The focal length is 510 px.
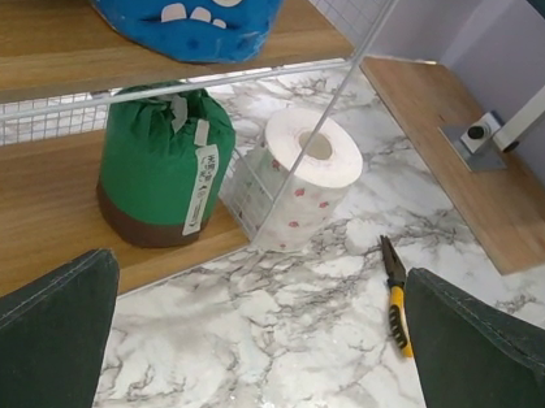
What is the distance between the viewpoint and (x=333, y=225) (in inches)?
24.69

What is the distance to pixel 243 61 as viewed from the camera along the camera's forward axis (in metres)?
0.312

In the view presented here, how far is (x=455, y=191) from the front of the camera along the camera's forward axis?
0.764 m

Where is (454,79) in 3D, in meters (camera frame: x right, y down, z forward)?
(0.355, -0.241, 0.992)

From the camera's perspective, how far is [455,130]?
860 millimetres

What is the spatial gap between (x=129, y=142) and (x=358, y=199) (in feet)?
1.151

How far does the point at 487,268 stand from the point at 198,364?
0.436 meters

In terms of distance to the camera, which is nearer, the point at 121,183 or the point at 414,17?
the point at 121,183

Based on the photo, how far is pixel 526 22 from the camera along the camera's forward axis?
2.880 ft

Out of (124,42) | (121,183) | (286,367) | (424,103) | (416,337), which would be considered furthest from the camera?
(424,103)

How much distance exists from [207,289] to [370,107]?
0.465 metres

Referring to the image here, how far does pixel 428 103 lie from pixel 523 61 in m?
0.180

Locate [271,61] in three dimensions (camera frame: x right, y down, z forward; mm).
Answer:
(-1, -92, 332)

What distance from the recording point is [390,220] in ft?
2.214

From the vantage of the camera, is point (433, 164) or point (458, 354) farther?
point (433, 164)

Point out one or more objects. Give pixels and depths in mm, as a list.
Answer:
- standing green roll (163, 166): 415 mm
- loose white roll (305, 166): 492 mm

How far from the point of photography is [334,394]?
0.483 m

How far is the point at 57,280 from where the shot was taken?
12.2cm
